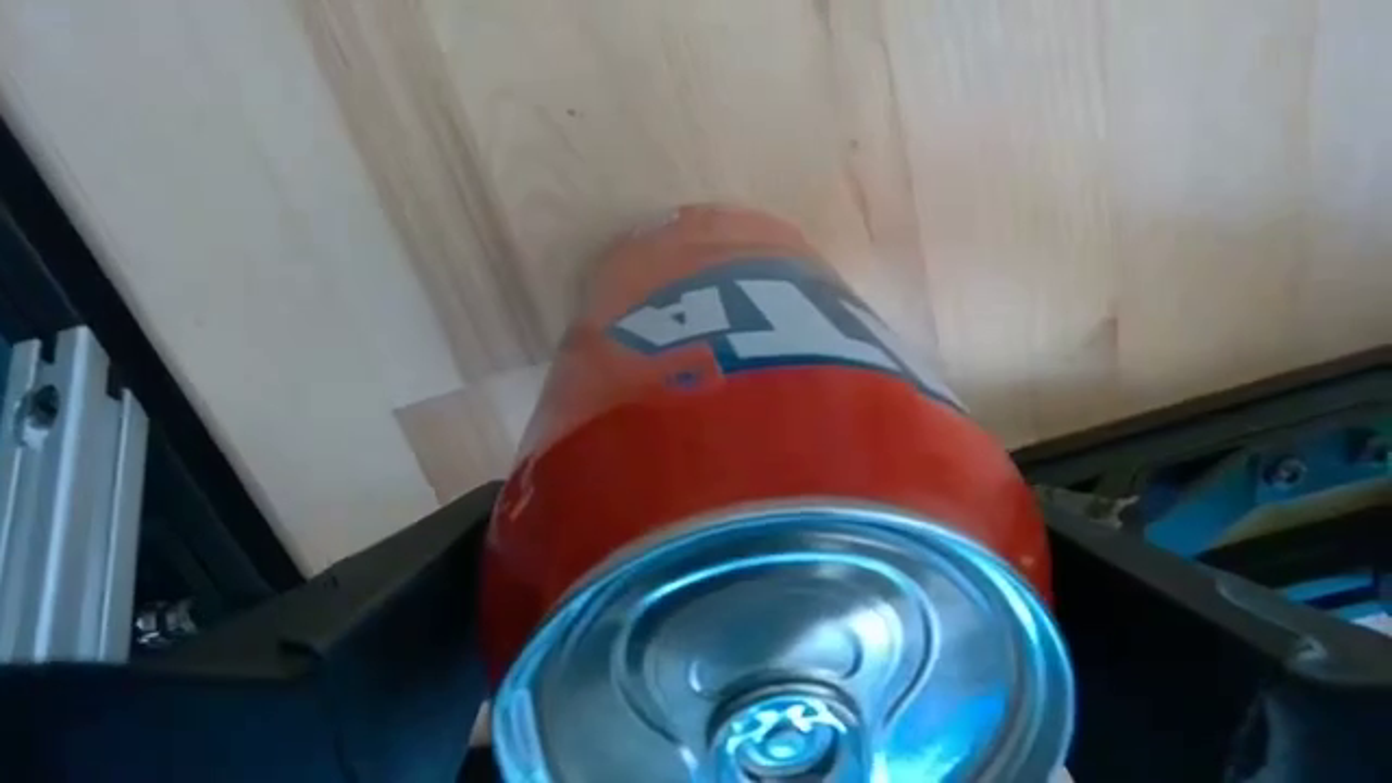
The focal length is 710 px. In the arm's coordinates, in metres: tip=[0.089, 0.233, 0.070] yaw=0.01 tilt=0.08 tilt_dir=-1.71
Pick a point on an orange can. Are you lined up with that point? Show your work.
Orange can: pixel (751, 490)
Spot straight below the gripper: (761, 511)
Offset right in the image ≈ -0.005 m
Offset up in the image ≈ 0.028 m
Image right, in the arm's axes = (cos(yaw), sin(yaw)) = (cos(0.01), sin(0.01)) = (1.000, 0.010)
Image up, in the arm's axes = (-sin(yaw), cos(yaw)) = (-0.010, 1.000)
Move = offset right × image right + offset up × image up = -0.005 × (1.000, 0.010) + 0.028 × (-0.010, 1.000) = (-0.005, 0.028) m
New position = tip + move = (0.089, 0.233) + (-0.005, 0.028) = (0.084, 0.261) m
Distance to move = √((-0.005)² + 0.028²) = 0.028 m
Lined up (within 0.02 m)? 0.028 ≥ 0.02, so no
